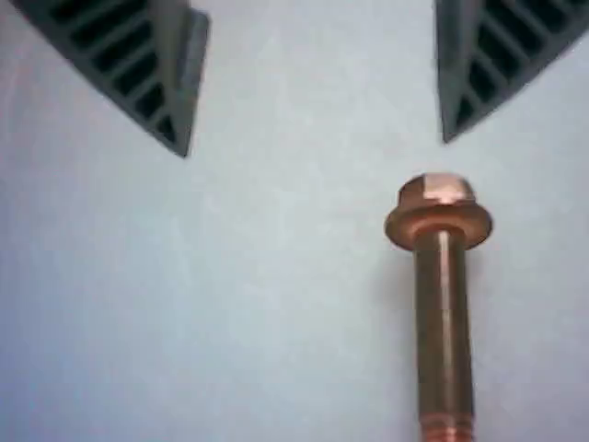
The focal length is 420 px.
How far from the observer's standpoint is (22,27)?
0.512ft

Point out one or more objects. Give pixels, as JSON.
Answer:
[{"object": "bolt", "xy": [442, 295]}]

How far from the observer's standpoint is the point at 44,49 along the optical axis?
16.1 cm
